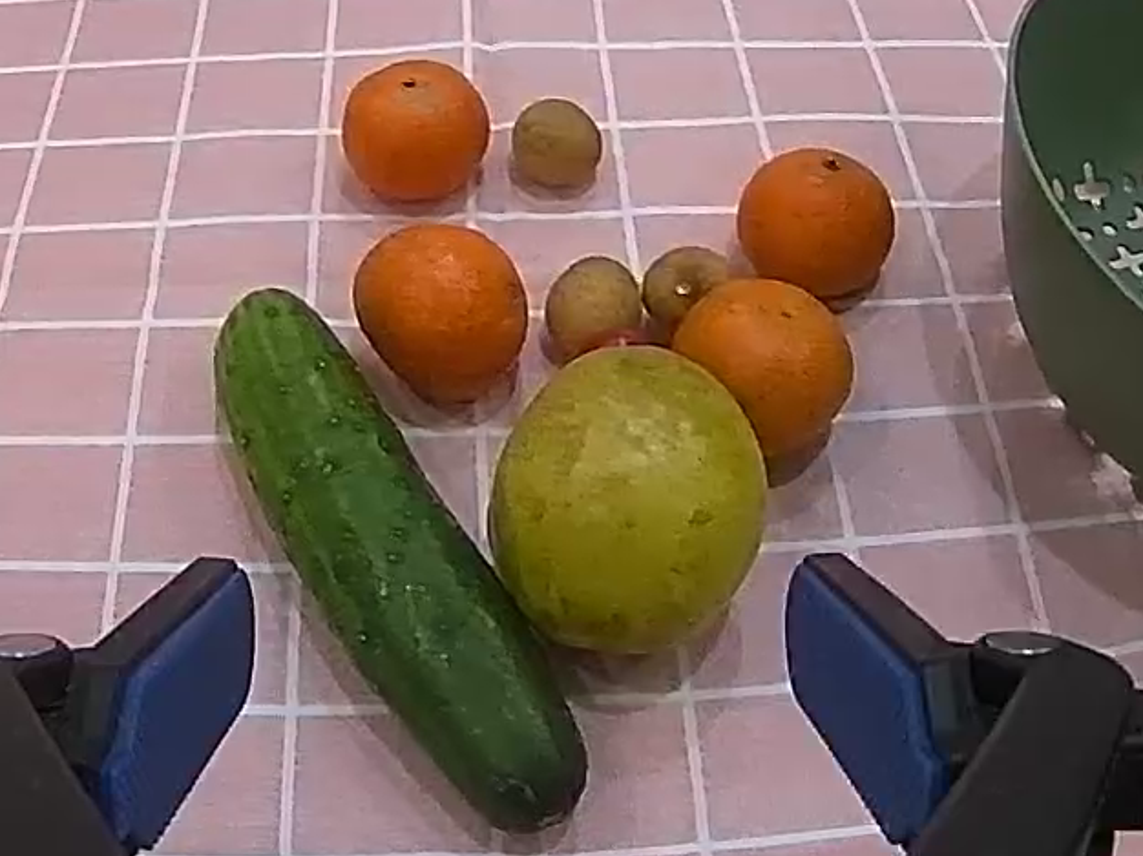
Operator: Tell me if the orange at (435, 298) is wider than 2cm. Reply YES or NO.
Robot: YES
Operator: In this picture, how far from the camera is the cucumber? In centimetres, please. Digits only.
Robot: 28.3
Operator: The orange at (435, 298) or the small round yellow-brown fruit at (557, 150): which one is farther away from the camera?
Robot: small round yellow-brown fruit
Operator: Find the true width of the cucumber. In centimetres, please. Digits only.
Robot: 3.6
